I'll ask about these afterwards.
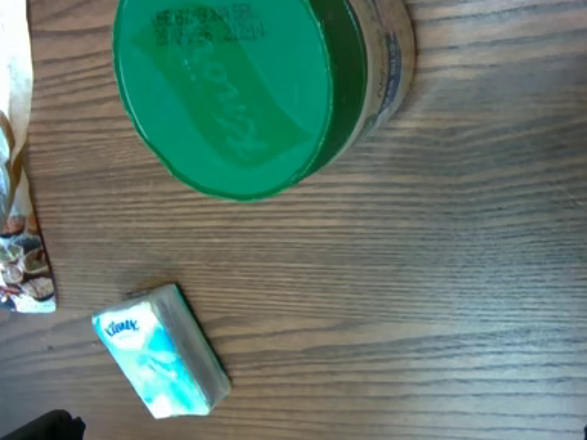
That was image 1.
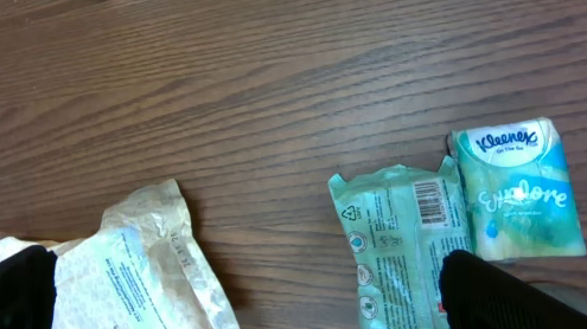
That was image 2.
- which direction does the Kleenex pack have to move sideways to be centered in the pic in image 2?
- left
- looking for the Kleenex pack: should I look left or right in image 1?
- left
